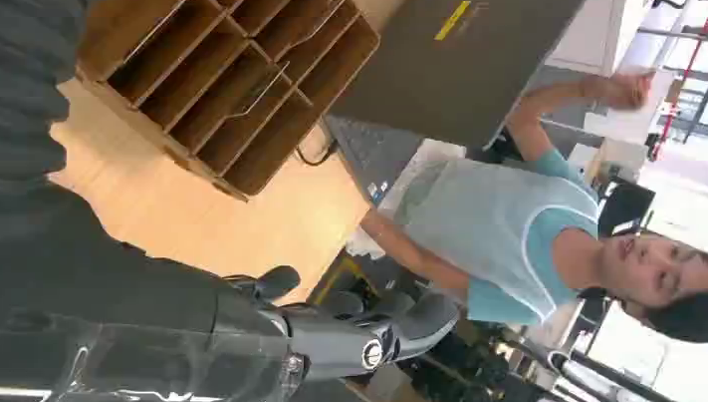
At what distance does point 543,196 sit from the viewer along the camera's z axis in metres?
0.921

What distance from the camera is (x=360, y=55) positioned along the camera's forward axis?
1.293ft

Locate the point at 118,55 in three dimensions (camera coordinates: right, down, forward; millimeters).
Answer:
(-161, -99, 290)

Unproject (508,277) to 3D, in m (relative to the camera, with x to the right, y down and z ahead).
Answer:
(0.330, 0.164, 0.921)

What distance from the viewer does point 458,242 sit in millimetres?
981

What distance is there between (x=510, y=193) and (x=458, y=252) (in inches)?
6.92

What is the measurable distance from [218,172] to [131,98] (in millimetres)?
81

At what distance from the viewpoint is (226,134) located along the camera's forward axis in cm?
35.7

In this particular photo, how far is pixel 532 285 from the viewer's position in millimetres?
902

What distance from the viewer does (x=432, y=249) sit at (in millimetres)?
1015

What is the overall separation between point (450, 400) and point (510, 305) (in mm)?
1368

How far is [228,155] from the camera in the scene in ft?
1.147

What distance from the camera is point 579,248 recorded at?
2.822 ft

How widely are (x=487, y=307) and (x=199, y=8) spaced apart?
32.97 inches

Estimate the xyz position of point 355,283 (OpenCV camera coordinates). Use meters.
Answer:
(0.011, 0.473, 2.478)

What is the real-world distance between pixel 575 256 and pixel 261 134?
0.733 m

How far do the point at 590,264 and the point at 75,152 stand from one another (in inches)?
34.06

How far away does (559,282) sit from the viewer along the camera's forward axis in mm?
887
